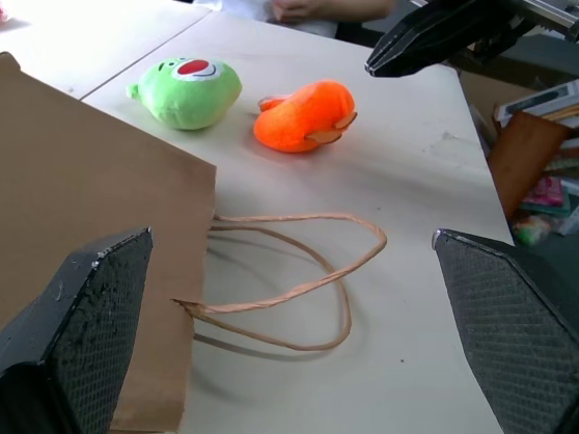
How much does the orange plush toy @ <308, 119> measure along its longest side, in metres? 0.091 metres.
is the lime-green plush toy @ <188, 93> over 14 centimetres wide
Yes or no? No.
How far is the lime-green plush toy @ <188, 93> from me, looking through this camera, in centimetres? 33.6 centimetres.
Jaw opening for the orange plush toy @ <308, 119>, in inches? 1.9 inches.
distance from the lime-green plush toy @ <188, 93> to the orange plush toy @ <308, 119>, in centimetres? 10.1 centimetres.
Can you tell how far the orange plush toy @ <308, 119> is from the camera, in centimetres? 33.6 centimetres.
